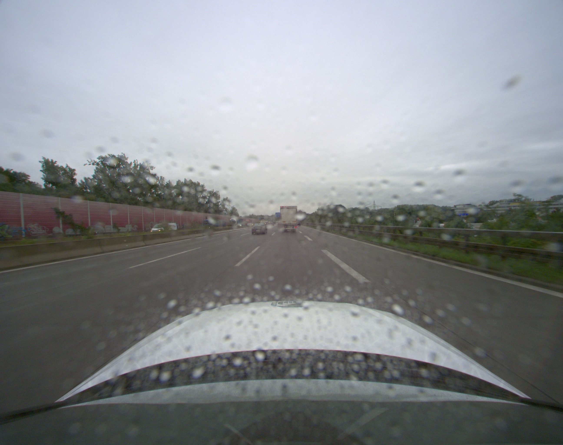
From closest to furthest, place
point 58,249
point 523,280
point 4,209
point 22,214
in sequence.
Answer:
point 523,280 → point 58,249 → point 4,209 → point 22,214

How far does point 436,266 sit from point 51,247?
51.1 feet

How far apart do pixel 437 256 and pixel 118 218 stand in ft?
157

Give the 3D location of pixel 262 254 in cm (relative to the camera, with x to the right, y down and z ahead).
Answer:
(-114, 159, 1030)

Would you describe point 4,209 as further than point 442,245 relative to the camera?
Yes

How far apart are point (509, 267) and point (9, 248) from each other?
1701 centimetres

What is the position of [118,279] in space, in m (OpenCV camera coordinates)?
(-4.77, 1.64, 6.01)

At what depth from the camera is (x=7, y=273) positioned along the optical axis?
7.18 m

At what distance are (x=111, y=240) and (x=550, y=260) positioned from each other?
1840 cm

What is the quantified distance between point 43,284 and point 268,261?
632cm

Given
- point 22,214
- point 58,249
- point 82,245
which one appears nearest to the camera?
point 58,249

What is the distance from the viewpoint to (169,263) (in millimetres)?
8291

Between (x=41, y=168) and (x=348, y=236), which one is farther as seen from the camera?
(x=41, y=168)

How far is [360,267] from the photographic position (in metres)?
6.98

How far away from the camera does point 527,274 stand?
5254mm

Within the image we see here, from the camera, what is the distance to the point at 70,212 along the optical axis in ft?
99.9

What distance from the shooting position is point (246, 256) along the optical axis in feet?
31.8

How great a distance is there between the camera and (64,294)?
4.70m

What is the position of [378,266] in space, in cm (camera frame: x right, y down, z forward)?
(314, 150, 709)

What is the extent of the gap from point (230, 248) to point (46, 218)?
1231 inches

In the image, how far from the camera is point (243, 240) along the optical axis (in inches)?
739

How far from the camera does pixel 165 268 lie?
7311 mm

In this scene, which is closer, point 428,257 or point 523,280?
point 523,280
